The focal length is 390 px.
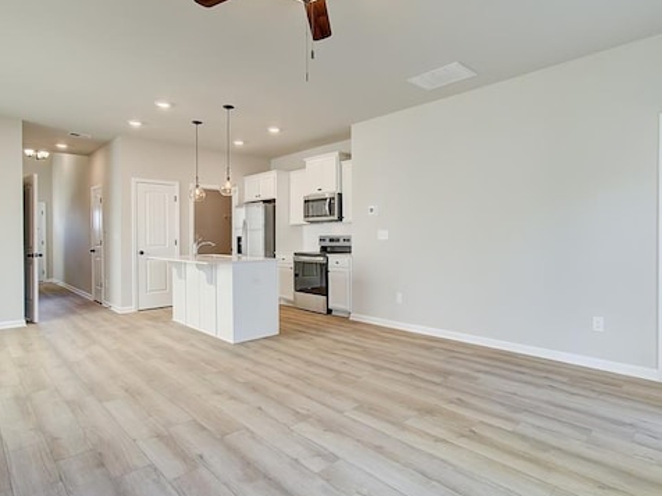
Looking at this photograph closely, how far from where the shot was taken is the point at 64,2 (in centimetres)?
256

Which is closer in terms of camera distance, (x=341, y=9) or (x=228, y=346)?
(x=341, y=9)

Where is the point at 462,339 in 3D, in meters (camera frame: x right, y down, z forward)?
(1.47, 1.02, 4.31)

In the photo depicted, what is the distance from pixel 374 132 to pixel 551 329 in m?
3.17

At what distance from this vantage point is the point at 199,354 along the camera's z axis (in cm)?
389

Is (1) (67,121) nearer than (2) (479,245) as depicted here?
No

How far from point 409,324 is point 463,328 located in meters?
0.73

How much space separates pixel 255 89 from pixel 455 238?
2760mm

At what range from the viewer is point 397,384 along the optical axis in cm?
307

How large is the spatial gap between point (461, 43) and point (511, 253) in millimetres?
2065

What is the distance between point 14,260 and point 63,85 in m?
2.59

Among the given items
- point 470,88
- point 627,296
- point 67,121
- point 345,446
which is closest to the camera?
point 345,446

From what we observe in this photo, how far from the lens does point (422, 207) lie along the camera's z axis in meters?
4.68

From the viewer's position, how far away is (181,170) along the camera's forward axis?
6701 mm

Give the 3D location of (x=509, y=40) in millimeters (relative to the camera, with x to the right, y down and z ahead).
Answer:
(1469, -1703, 3115)

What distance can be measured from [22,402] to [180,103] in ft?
11.0

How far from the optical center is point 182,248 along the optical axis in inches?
267

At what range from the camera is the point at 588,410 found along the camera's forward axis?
8.53 feet

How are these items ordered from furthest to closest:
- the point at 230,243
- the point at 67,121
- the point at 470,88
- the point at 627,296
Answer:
the point at 230,243
the point at 67,121
the point at 470,88
the point at 627,296

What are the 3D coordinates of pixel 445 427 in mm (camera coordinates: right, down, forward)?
(703, 1096, 2384)

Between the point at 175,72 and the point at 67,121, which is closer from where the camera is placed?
the point at 175,72

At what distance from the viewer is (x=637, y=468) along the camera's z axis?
1.96m

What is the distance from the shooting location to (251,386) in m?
3.04
